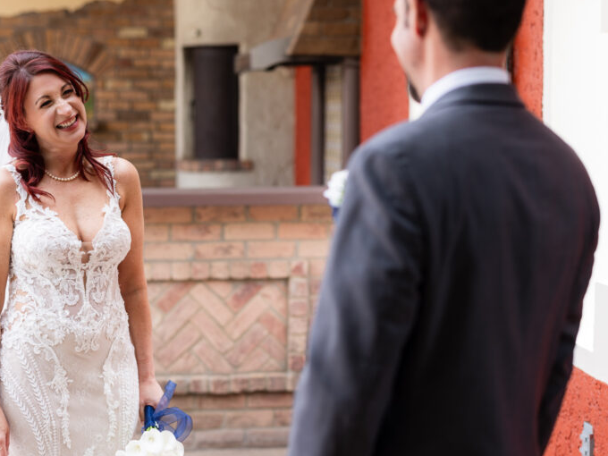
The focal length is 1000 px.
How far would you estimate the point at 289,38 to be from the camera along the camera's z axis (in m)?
6.54

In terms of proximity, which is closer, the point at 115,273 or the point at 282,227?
the point at 115,273

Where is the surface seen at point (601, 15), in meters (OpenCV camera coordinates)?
(0.89, -0.64, 3.00)

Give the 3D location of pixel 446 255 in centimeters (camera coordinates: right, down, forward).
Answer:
(18, 3, 128)

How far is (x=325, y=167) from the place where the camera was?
7369mm

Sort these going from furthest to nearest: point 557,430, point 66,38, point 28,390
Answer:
point 66,38, point 557,430, point 28,390

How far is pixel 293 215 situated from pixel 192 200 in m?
0.54

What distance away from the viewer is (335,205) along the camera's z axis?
11.2 ft

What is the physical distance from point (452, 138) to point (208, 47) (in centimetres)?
875

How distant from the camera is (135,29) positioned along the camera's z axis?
1035 centimetres

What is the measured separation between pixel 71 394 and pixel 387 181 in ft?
5.41

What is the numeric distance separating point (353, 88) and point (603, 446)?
400 cm

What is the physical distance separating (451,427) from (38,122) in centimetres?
165

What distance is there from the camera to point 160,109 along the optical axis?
10471mm

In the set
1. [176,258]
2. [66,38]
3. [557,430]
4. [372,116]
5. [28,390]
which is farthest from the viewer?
[66,38]

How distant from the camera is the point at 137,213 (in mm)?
2816

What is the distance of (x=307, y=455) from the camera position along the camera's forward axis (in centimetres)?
129

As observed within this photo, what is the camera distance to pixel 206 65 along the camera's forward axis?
9.88 m

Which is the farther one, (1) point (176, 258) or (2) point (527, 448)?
(1) point (176, 258)

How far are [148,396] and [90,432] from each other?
20 centimetres

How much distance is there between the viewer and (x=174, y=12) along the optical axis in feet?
33.9

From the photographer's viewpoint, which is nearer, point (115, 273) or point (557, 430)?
point (115, 273)

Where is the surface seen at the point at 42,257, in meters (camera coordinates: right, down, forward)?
(-0.68, 0.08, 2.56)
